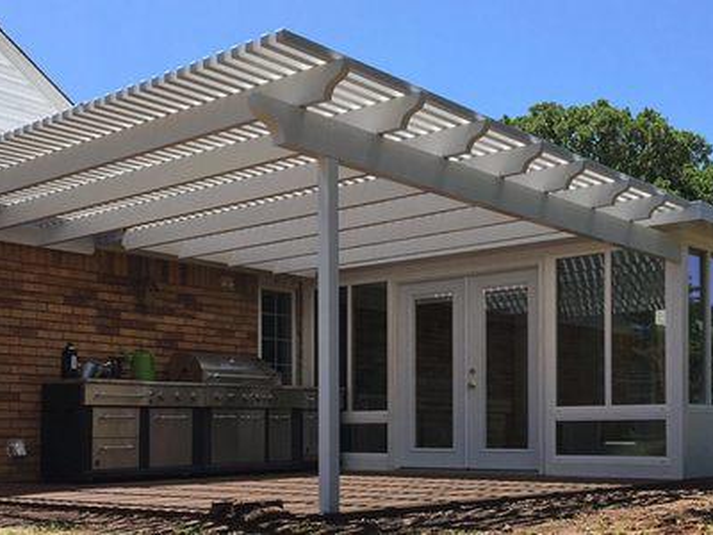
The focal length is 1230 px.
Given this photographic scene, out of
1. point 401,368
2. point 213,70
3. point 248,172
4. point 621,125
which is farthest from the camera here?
point 621,125

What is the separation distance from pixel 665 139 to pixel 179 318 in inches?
760

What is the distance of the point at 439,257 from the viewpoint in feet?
42.6

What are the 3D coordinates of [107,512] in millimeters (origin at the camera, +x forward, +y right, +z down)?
(7855, -1594, 1571)

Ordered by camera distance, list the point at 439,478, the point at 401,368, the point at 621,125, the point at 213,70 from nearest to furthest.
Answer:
1. the point at 213,70
2. the point at 439,478
3. the point at 401,368
4. the point at 621,125

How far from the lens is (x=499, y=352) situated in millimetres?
12648

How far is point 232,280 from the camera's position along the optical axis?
1374cm

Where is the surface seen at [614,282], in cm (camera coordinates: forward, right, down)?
(1161, 244, 14)

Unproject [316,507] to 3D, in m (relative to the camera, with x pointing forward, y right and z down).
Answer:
(7.89, -0.26, 1.54)

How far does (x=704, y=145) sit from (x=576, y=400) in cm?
2014

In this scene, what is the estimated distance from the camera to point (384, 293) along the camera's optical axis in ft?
45.4

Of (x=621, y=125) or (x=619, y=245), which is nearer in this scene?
(x=619, y=245)

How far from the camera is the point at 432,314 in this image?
13.4 metres

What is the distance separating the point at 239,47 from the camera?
6844 millimetres

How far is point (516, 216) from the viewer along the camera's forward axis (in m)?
9.58

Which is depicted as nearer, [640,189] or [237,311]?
[640,189]

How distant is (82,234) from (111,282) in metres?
1.24

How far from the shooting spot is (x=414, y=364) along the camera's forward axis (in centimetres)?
1350

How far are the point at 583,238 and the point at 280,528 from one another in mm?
5125

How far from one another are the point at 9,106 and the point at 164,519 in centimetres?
638

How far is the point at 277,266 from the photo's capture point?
13.6 m

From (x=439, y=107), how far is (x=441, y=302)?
5.69 metres

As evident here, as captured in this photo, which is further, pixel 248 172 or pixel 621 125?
pixel 621 125
